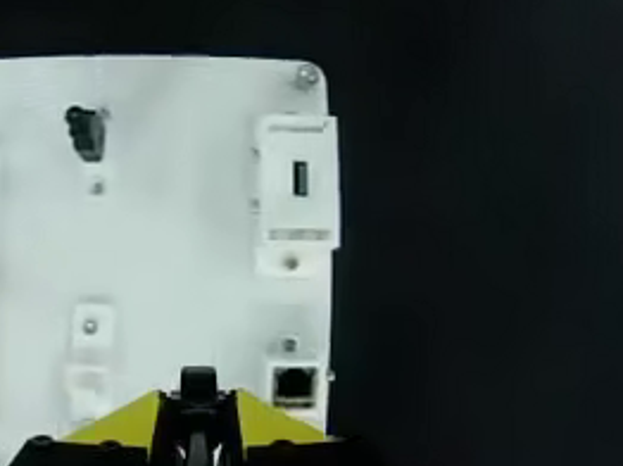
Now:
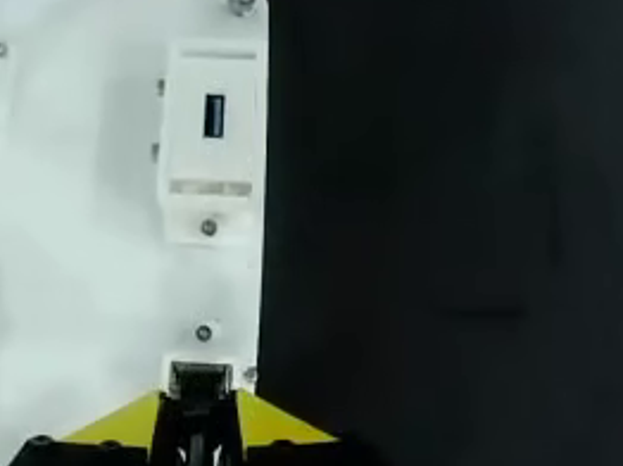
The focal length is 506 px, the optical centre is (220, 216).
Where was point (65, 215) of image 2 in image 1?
[174, 257]
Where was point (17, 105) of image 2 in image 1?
[125, 164]
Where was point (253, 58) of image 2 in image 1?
[325, 130]
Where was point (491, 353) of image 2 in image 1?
[504, 350]
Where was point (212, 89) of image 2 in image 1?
[297, 156]
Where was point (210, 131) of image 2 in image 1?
[298, 191]
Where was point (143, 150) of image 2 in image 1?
[240, 204]
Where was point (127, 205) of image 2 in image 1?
[226, 248]
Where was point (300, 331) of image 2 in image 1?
[361, 341]
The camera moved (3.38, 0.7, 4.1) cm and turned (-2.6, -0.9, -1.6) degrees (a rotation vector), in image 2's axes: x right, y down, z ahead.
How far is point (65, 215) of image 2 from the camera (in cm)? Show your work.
In image 1: (174, 257)
Lens distortion: small
Corrected for the turn = (174, 257) rotated by (2.6, 0.9, 1.6) degrees = (181, 233)
Disparity in x = 181 − 65 = 116 px
Pixels from centre = 181 − 220 = -39 px
Depth = (focal length × move right − pixels from centre × move ahead) / disparity = (506 × 3.38 − (-39) × 4.1) / 116 = (1710.28 − (-159.9)) / 116 = 1870.18 / 116 = 16.1 cm
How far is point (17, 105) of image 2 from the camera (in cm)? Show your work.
In image 1: (125, 164)
Lens distortion: too large to triangulate
Depth ≈ 15.8 cm
